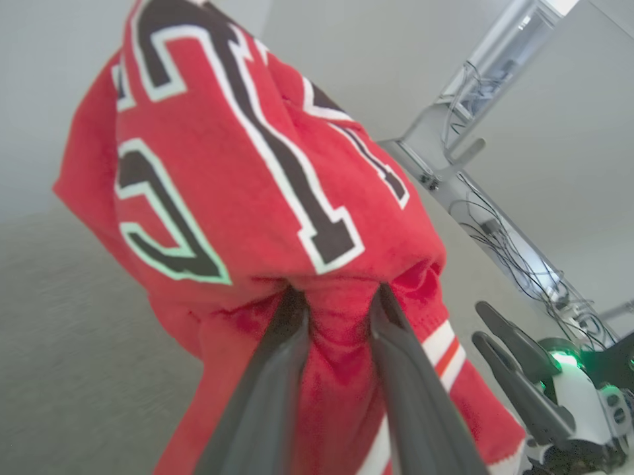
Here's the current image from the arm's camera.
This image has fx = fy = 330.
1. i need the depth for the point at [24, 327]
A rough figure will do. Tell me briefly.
The range from the camera to the point at [24, 327] is 23 centimetres.
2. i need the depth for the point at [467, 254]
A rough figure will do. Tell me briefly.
The range from the camera to the point at [467, 254] is 54 centimetres.
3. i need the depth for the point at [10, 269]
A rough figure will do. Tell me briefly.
The range from the camera to the point at [10, 269] is 24 centimetres.
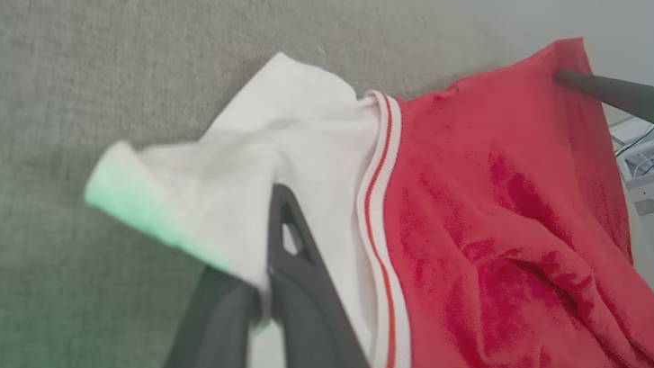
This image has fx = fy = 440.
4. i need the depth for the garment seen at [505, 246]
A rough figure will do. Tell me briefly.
The range from the camera to the garment seen at [505, 246] is 24 centimetres.
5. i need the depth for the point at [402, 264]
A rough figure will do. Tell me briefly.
The range from the camera to the point at [402, 264] is 19 centimetres.
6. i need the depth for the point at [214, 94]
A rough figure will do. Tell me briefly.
The range from the camera to the point at [214, 94] is 16 centimetres.
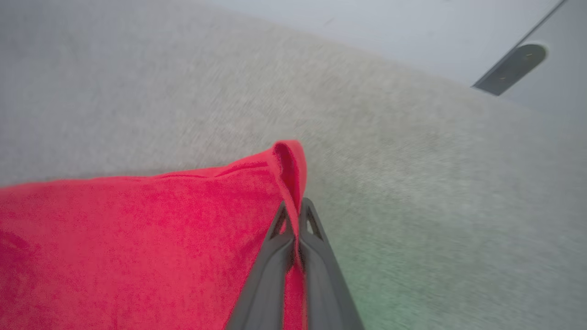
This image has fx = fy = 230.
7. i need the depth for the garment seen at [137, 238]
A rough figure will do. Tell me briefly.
The range from the camera to the garment seen at [137, 238] is 13 centimetres.
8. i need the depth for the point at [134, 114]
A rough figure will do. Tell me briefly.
The range from the camera to the point at [134, 114] is 17 centimetres.
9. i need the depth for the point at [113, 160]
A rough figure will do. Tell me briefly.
The range from the camera to the point at [113, 160] is 16 centimetres.
